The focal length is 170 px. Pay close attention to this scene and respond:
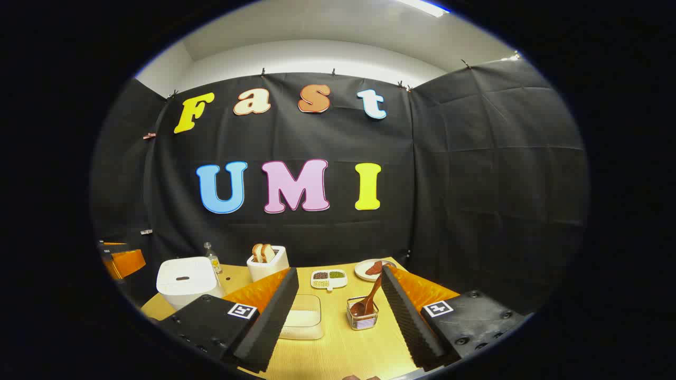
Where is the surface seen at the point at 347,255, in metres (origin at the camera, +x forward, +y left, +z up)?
(0.936, -0.050, -0.417)

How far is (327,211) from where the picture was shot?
911 mm

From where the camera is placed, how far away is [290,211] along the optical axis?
0.859 m

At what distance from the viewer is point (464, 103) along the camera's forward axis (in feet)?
2.357

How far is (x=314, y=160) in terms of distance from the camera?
0.900 m

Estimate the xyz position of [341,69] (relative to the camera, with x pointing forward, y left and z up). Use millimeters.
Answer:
(1052, -22, 1197)

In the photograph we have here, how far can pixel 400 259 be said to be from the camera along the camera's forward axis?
1047mm

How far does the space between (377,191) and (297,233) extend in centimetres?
54.5

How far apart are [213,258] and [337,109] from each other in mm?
1200

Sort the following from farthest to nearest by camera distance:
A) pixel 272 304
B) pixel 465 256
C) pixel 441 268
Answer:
pixel 441 268 > pixel 465 256 > pixel 272 304

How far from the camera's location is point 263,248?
0.576 m

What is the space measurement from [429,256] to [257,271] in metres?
1.002

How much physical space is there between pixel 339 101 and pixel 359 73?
1.852 ft

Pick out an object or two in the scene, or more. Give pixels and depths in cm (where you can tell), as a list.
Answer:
- divided seasoning dish [328, 277]: 65.6 cm
- rice cooker [185, 280]
- plate [362, 270]: 70.8 cm
- wooden table [338, 348]
- clear rice box [304, 319]
- white toaster [270, 267]: 52.8 cm

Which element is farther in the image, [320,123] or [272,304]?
[320,123]

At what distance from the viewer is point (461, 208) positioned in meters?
0.785

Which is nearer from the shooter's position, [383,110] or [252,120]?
[252,120]

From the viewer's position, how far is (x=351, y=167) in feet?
3.154
